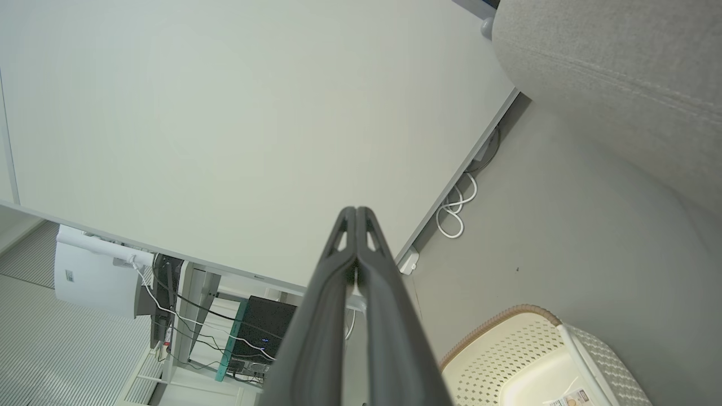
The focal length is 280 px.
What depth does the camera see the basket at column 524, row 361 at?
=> 47.0 cm
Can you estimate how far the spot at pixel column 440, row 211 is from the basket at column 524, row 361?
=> 52.6 cm
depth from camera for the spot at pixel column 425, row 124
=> 70.4 cm
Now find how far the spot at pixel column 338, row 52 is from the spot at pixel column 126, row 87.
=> 49.4 cm
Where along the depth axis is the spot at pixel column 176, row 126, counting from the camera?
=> 66.8 cm
